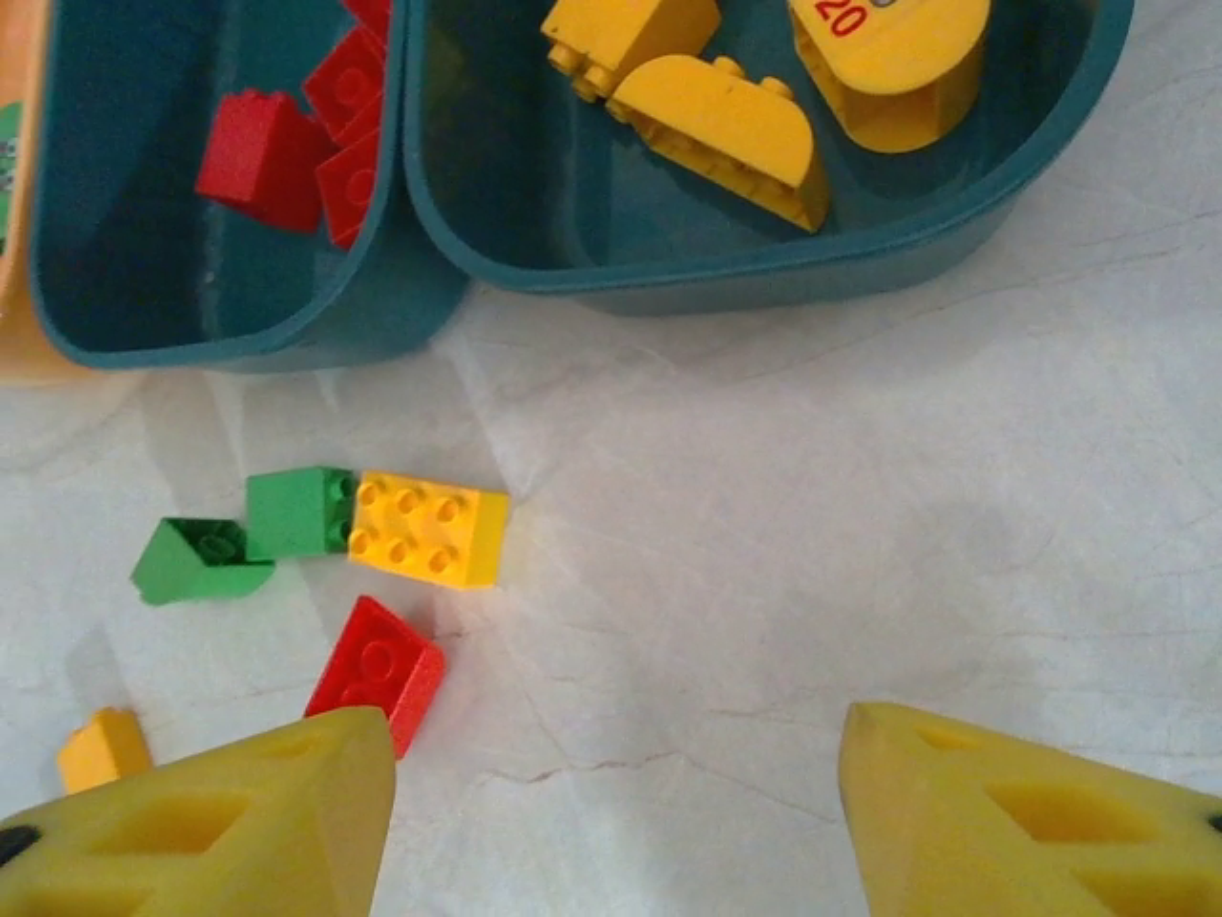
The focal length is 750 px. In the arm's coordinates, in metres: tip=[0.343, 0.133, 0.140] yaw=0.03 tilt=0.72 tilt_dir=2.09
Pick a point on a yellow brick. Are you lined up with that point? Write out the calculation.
Yellow brick: pixel (430, 530)
Spot straight below the gripper: (789, 651)
Gap right in the picture: about -0.108 m
Gap up in the picture: about 0.037 m
Picture right, in the arm's axes = (cos(yaw), sin(yaw)) = (cos(0.03), sin(0.03)) = (1.000, 0.030)
Picture up, in the arm's axes = (-sin(yaw), cos(yaw)) = (-0.030, 1.000)
Move = gap right * picture right + gap up * picture up = -0.108 * (1.000, 0.030) + 0.037 * (-0.030, 1.000) = (-0.109, 0.034) m
New position = tip + move = (0.343, 0.133) + (-0.109, 0.034) = (0.234, 0.167) m
Distance to move = sqrt((-0.109)^2 + 0.034^2) = 0.114 m
Lined up (within 0.02 m)? 0.114 >= 0.02, so no
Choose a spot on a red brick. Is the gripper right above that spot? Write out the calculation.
Red brick: pixel (377, 669)
Spot straight below the gripper: (789, 651)
Gap right in the picture: about -0.128 m
Gap up in the picture: about -0.007 m
Picture right, in the arm's axes = (cos(yaw), sin(yaw)) = (cos(0.03), sin(0.03)) = (1.000, 0.030)
Picture up, in the arm's axes = (-sin(yaw), cos(yaw)) = (-0.030, 1.000)
Move = gap right * picture right + gap up * picture up = -0.128 * (1.000, 0.030) + (-0.007) * (-0.030, 1.000) = (-0.128, -0.011) m
New position = tip + move = (0.343, 0.133) + (-0.128, -0.011) = (0.215, 0.122) m
Distance to move = sqrt((-0.128)^2 + (-0.011)^2) = 0.128 m
Lined up (within 0.02 m)? 0.128 >= 0.02, so no
